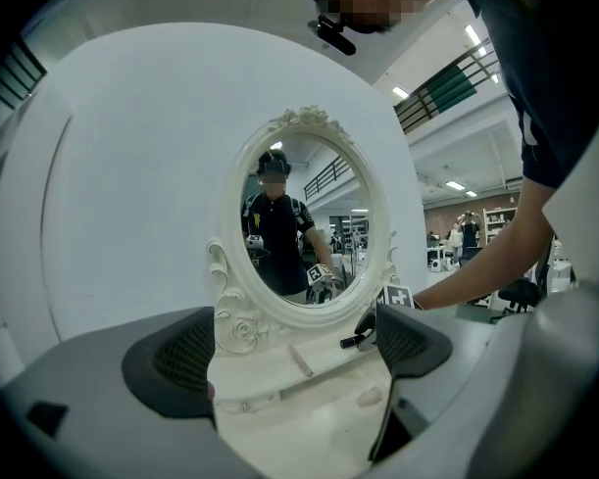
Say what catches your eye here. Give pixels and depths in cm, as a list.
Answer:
- pinkish stick [300,359]: 34.5 cm

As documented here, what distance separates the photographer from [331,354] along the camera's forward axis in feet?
1.171

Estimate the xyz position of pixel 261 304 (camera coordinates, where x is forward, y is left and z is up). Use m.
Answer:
(0.363, 0.099, -0.169)

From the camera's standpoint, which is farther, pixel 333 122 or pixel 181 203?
pixel 333 122

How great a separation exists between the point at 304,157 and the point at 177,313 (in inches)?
20.75

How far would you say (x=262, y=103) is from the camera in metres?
0.410

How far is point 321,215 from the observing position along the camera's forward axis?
0.506 metres

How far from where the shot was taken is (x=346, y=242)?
53.5 cm

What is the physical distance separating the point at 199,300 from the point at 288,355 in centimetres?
29.1

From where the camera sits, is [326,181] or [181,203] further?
[326,181]

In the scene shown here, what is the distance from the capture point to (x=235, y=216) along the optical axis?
0.371m

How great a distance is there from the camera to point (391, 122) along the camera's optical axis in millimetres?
708

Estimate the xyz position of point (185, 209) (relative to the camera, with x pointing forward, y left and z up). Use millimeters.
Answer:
(341, 312, 82)

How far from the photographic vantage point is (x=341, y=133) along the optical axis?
1.527 feet

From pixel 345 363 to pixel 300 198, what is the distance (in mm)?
513

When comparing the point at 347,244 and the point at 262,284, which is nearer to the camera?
the point at 262,284

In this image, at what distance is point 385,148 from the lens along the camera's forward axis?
2.085 ft

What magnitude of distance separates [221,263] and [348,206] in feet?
1.550
